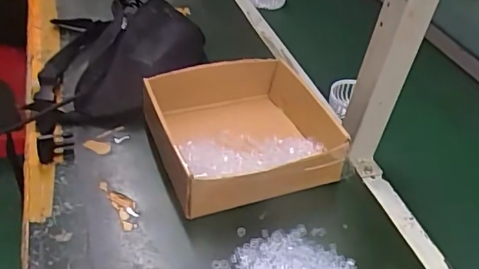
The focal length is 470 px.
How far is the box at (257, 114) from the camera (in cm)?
61.7
